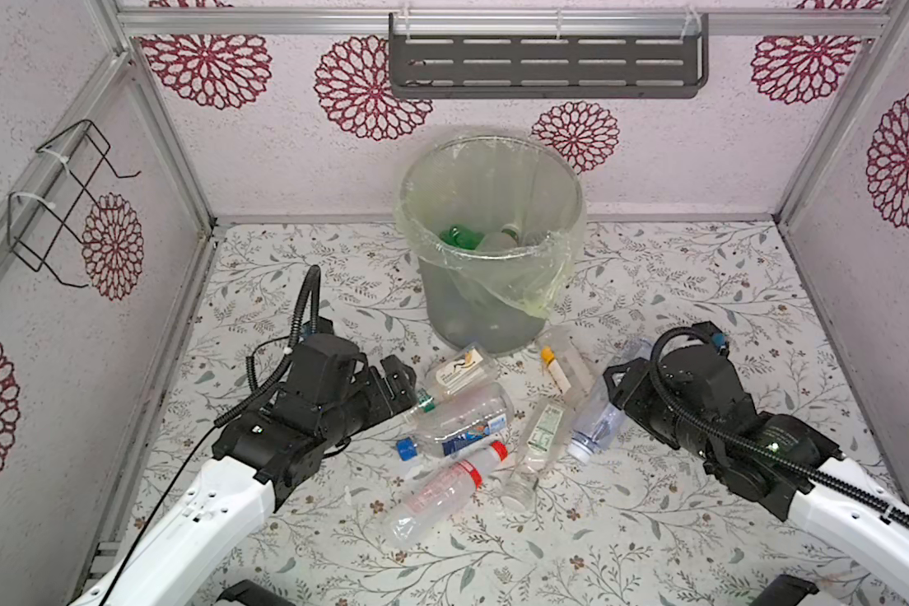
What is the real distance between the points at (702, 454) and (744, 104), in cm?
72.8
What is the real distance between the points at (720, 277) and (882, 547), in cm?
72.0
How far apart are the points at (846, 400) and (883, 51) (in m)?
0.559
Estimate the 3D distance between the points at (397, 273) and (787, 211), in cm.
80.0
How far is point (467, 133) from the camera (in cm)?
95.6
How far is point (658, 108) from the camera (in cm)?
109.8
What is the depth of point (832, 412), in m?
0.968
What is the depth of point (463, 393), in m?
0.936
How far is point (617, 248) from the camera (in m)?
1.196
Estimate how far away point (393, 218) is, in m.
0.874
